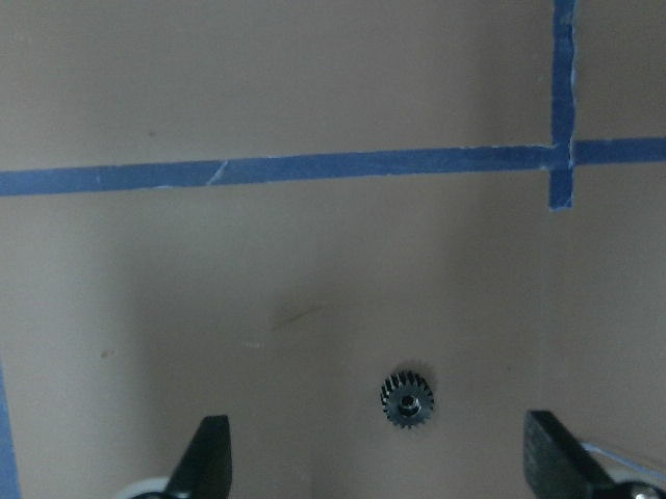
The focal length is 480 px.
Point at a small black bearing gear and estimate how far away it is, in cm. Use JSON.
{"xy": [408, 402], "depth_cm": 20.5}
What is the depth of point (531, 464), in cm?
14.1
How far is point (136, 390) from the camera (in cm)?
20.5
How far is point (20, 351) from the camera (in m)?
0.202
